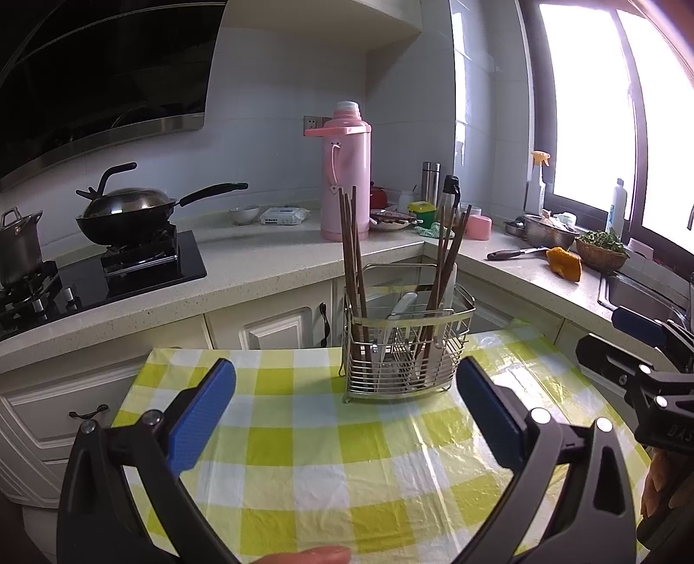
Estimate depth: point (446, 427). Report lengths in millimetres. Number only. 300
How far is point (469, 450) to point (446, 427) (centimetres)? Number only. 4.8
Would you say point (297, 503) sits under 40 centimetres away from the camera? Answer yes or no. Yes
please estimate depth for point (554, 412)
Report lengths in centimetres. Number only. 28.6
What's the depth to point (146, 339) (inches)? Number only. 15.4
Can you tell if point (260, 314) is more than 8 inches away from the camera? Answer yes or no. Yes
